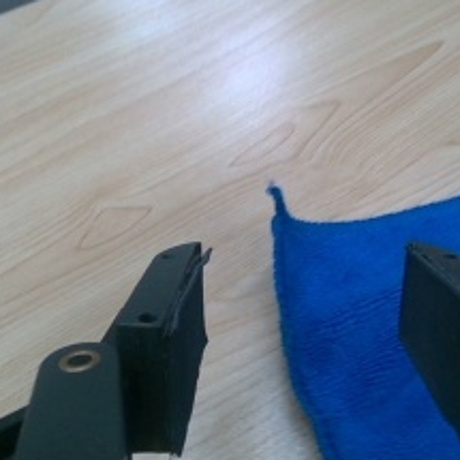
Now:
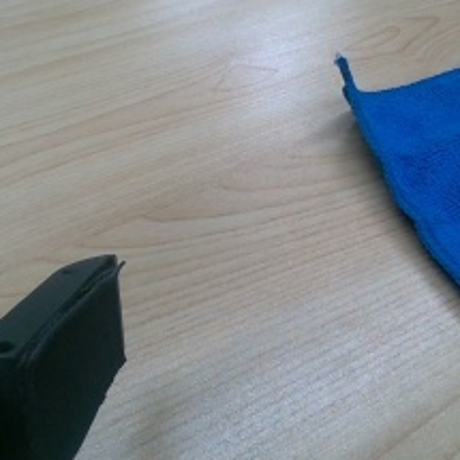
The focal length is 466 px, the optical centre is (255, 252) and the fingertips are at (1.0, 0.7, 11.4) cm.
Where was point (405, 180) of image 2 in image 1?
[307, 356]
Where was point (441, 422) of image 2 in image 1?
out of view
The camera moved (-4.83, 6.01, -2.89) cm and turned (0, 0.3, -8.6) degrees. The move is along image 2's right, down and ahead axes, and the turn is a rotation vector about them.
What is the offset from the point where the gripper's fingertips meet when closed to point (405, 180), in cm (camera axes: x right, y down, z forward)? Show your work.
Match in image 1: (307, 356)
Lens distortion: small
Corrected for the turn = (307, 356) rotated by (0, -0.3, 8.6) degrees = (288, 362)
Disparity in y = 362 - 180 = 182 px
Pixels from centre = 362 - 252 = 110 px
Depth = (focal length * move down - pixels from centre * move ahead) / disparity = (466 * 6.01 - 110 * (-2.89)) / 182 = (2800.66 - (-317.9)) / 182 = 3118.56 / 182 = 17.1 cm
Right of the camera = (x - centre x) * depth / focal length = (405 - 255) * 17.1 / 466 = 5.5 cm
Down from the camera = (y - centre y) * depth / focal length = (180 - 252) * 17.1 / 466 = -2.6 cm
Offset = (right, down, depth) - fingertips = (5.5, -2.6, 17.1) - (1.0, 0.7, 11.4) = (4.5, -3.3, 5.7) cm
Between the fingers? no
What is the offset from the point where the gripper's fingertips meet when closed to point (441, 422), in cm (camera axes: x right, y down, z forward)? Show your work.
Match in image 1: out of view, so can't triangulate
Depth ~ 12.7 cm
Right of the camera = (x - centre x) * depth / focal length = (441 - 255) * 12.7 / 466 = 5.1 cm
Down from the camera = (y - centre y) * depth / focal length = (422 - 252) * 12.7 / 466 = 4.6 cm
Offset = (right, down, depth) - fingertips = (5.1, 4.6, 12.7) - (1.0, 0.7, 11.4) = (4.1, 3.9, 1.3) cm
Between the fingers? no
